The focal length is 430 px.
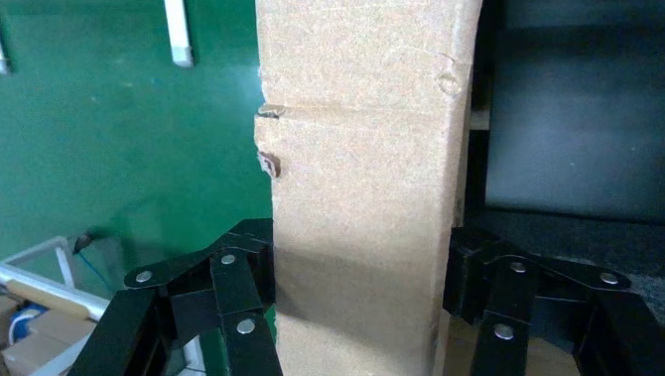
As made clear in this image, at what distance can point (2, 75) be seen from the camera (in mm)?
1961

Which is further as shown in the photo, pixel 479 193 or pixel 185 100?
pixel 185 100

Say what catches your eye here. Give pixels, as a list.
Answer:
- small cardboard box [364,199]

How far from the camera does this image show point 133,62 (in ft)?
5.179

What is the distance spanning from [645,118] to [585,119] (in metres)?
0.045

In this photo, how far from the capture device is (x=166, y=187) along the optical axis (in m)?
1.784

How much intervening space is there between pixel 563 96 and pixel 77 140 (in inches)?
80.45

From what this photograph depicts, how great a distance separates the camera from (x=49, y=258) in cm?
210.9

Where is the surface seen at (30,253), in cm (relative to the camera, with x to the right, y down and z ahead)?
(-141.4, 30.6, 193.9)

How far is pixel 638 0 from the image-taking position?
0.352m

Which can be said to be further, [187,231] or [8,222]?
[8,222]

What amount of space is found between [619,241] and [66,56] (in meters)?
1.982

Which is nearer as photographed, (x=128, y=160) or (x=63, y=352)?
(x=63, y=352)

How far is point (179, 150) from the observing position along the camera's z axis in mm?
1662

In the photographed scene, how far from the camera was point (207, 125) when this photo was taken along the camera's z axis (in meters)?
1.548

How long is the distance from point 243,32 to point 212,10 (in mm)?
125

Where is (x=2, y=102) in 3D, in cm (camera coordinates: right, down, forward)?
(-163.0, -42.3, 205.0)

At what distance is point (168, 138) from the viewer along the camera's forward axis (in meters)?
1.663
